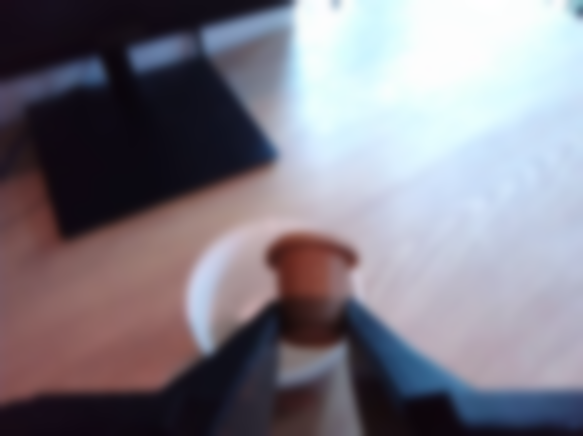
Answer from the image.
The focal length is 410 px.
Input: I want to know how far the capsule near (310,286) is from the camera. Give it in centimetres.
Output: It's 11.8 centimetres away.
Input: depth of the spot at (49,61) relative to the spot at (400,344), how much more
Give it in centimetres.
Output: by 20.9 centimetres
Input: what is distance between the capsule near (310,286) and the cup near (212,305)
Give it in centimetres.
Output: Just about 10.8 centimetres.
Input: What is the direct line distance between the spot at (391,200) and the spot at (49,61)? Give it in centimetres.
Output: I get 28.4 centimetres.
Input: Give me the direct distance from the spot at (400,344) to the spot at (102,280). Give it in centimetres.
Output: ~25.5 centimetres
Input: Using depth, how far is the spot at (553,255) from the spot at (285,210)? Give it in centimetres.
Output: My estimate is 20.4 centimetres.
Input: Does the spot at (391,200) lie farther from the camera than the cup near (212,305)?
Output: Yes
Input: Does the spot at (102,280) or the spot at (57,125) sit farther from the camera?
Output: the spot at (57,125)
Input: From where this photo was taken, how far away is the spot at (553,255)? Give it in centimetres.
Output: 30.6 centimetres from the camera.
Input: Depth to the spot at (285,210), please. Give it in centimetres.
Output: Looks like 33.7 centimetres.
